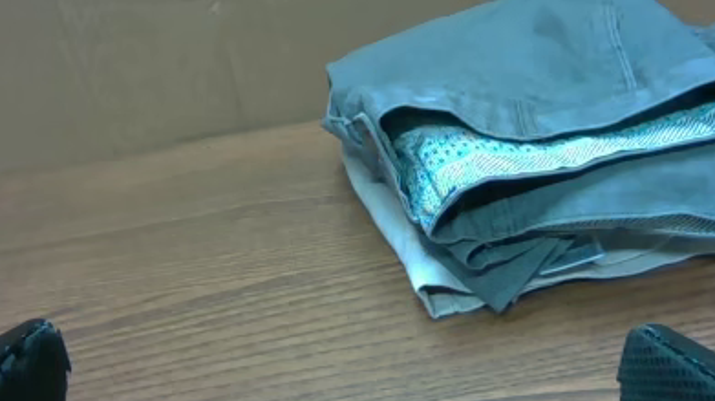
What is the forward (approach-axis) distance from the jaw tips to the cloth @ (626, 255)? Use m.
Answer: Roughly 0.205 m ahead of the tips.
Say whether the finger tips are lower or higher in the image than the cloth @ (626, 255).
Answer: In the image, the finger tips appear lower than the cloth @ (626, 255).
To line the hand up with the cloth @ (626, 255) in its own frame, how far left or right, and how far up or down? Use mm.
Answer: Aligning the claw with the cloth @ (626, 255) in gripper coordinates takes 159 mm to the right and 128 mm down.
